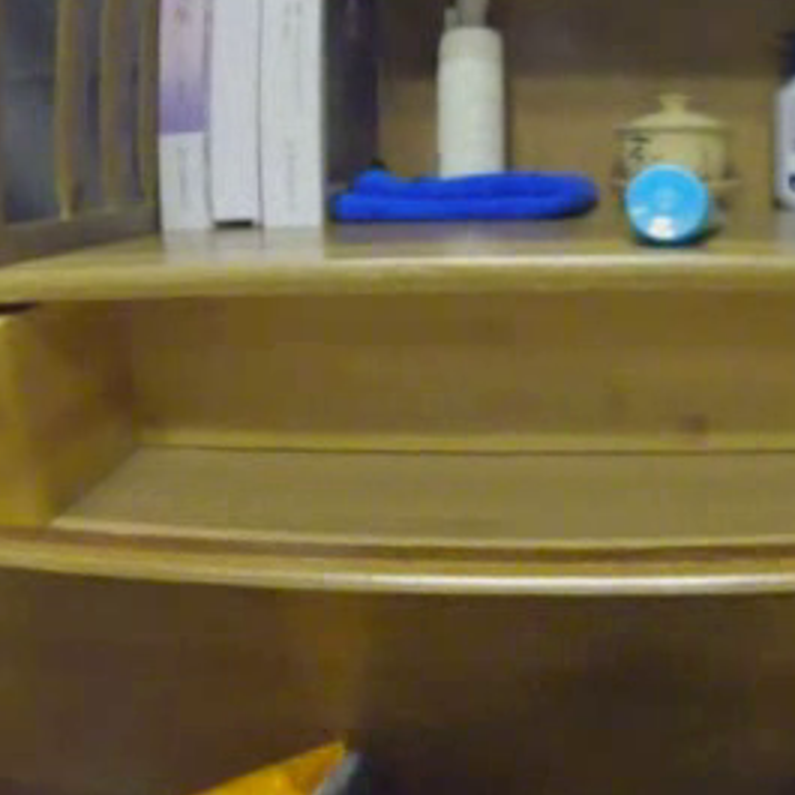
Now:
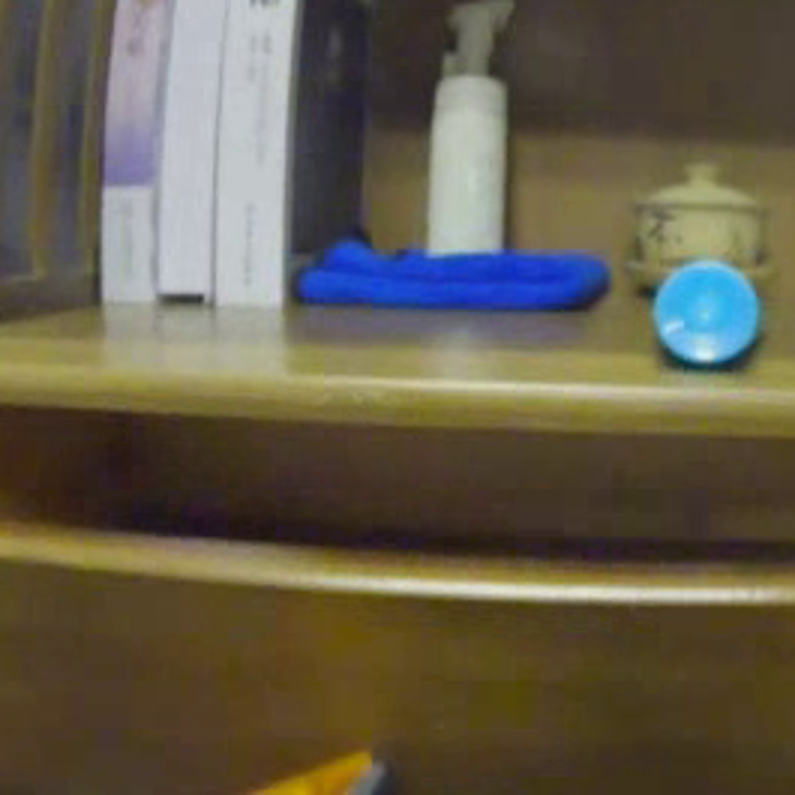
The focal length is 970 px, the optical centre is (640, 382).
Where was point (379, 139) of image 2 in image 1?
[394, 83]
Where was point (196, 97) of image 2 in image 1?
[239, 55]
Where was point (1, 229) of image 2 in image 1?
[80, 172]
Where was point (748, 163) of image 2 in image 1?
[714, 92]
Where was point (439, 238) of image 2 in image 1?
[449, 164]
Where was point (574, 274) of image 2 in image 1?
[566, 190]
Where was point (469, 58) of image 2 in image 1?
[468, 12]
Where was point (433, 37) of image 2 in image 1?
out of view
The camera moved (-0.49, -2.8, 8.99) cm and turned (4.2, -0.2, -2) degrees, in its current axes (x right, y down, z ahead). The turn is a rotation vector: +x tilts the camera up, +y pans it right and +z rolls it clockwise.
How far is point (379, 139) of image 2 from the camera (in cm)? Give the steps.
Same point in image 1: (394, 83)
Lens distortion: too large to triangulate
Estimated depth ≈ 55.6 cm
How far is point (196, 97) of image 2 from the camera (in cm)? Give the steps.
Same point in image 1: (239, 55)
Lens distortion: too large to triangulate
Estimated depth ≈ 39.8 cm
